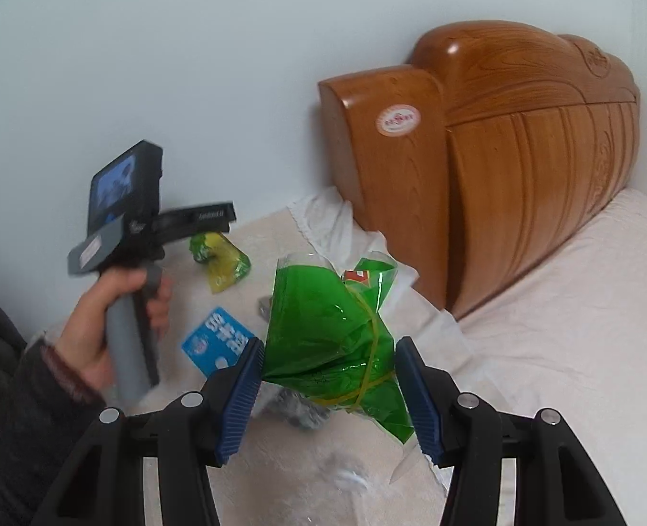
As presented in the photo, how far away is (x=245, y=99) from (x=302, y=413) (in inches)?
14.52

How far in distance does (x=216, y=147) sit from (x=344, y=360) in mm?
341

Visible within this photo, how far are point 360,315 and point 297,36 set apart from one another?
0.350 metres

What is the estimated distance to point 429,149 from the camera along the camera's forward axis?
13.83 inches

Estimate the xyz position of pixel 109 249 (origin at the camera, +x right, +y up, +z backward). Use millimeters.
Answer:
(-153, 10, -171)

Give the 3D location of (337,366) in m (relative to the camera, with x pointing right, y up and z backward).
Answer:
(0.006, -0.042, -0.116)

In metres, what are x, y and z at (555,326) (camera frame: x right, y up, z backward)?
(0.564, -0.151, -0.539)

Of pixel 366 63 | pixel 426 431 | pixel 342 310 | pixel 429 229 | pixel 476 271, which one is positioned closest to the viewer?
pixel 426 431

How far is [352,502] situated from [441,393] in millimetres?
207

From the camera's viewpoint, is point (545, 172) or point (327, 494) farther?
point (545, 172)

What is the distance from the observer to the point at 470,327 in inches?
23.32

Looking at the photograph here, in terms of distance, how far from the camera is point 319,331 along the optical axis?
0.115m

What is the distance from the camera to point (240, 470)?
22.6cm

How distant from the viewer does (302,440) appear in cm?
24.2

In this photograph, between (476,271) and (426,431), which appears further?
(476,271)

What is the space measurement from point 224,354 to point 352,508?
18.8 cm

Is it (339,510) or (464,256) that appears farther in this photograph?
(464,256)

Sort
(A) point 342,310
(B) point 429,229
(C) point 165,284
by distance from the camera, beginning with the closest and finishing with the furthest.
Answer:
(A) point 342,310 < (C) point 165,284 < (B) point 429,229

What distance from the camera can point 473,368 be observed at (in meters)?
0.248

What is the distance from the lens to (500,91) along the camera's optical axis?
1.109 feet

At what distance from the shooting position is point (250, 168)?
39.6 centimetres

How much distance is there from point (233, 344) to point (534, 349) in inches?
24.81

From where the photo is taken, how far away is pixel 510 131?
377 mm
